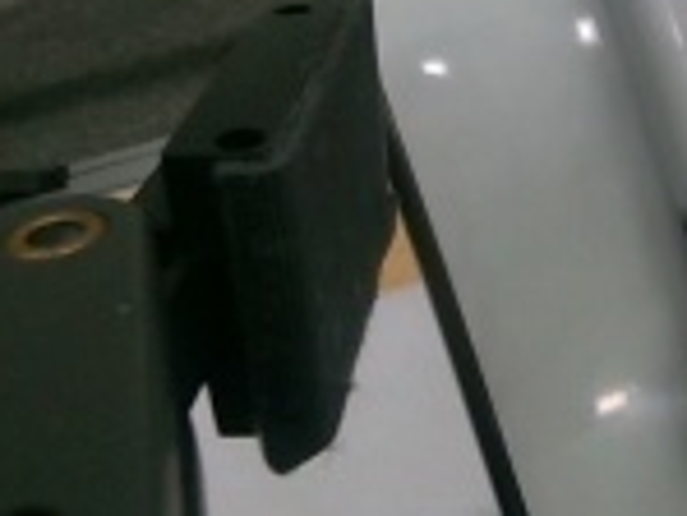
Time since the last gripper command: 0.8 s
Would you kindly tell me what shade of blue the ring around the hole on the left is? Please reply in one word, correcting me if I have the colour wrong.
Brass-coloured
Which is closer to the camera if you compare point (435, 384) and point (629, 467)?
Point (629, 467).
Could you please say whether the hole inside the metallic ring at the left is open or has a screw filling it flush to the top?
The hole looks open, with no screw flush with its top.
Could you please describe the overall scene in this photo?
Dark, blocky parts, probably belonging to the gripper, fill the left and centre of a rather blurry view. To the right is a glossy pale grey surface with a few bright reflections, and a thin dark strip runs along its edge. Dark grey material shows at the upper left, with a pale area and a bit of tan visible below and behind the dark parts.
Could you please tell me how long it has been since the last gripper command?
0.8 s
